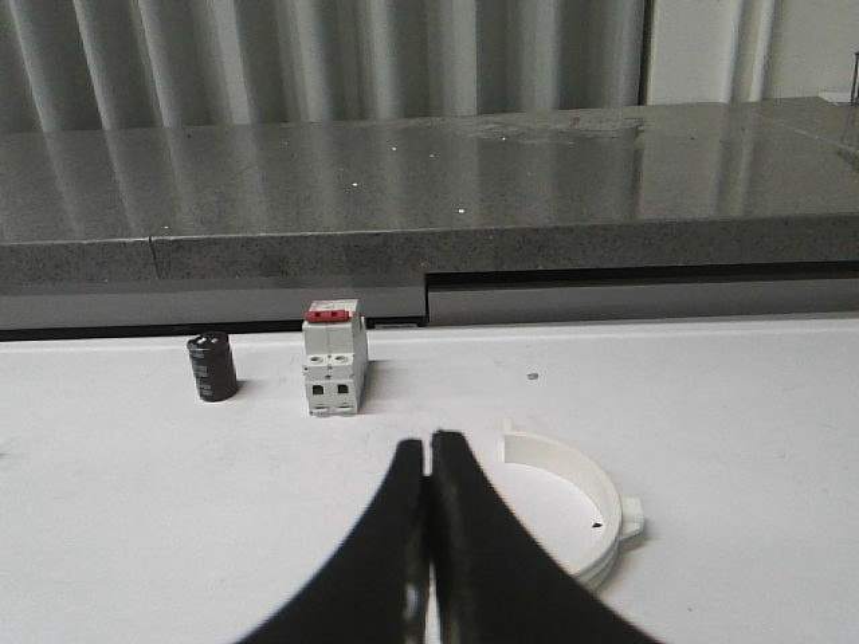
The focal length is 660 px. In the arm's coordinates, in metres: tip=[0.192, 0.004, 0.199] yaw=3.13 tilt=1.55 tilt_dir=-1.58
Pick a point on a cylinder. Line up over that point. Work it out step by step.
Cylinder: at (210, 352)
Going straight down, the gripper lands: below the image
Gap right in the image ~ -0.169 m
Gap up in the image ~ 0.340 m
Image right, in the arm's axes = (cos(yaw), sin(yaw)) = (cos(3.13), sin(3.13)) = (-1.000, 0.012)
Image up, in the arm's axes = (-sin(yaw), cos(yaw)) = (-0.012, -1.000)
Move = gap right * image right + gap up * image up = -0.169 * (-1.000, 0.012) + 0.340 * (-0.012, -1.000) = (0.165, -0.342) m
Goal = tip + move = (0.192, 0.004) + (0.165, -0.342) = (0.357, -0.338) m
Length of the move = sqrt(0.165**2 + (-0.342)**2) = 0.380 m
Lined up before the move (within 0.02 m)? 0.380 >= 0.02, so no
